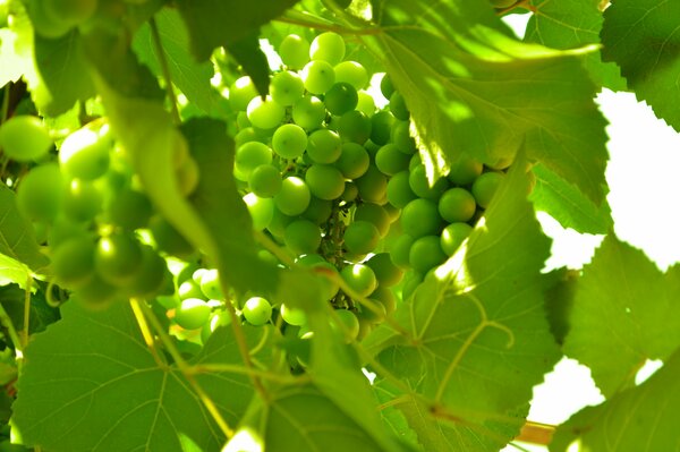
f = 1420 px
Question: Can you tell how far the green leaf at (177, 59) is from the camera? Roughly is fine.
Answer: Around 63 cm

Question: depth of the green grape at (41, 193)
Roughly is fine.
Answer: Around 43 cm

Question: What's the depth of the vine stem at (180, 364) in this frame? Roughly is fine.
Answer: Around 48 cm

